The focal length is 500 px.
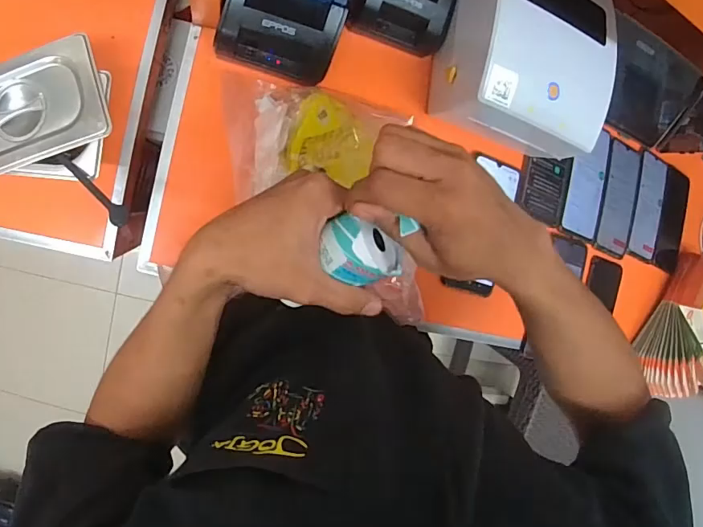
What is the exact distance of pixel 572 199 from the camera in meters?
0.661

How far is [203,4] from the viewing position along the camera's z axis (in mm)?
503

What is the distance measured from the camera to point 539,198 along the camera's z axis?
649 mm

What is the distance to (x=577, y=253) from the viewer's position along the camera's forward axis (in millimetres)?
675

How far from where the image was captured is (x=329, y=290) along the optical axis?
1.041ft

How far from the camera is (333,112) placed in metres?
0.493

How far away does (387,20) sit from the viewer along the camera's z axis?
53.0 centimetres

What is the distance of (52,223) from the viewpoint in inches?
29.87

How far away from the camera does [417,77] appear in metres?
0.584

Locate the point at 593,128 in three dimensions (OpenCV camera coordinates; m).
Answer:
(0.284, -0.142, 0.496)

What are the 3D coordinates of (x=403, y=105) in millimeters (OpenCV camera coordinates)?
(70, -187, 579)
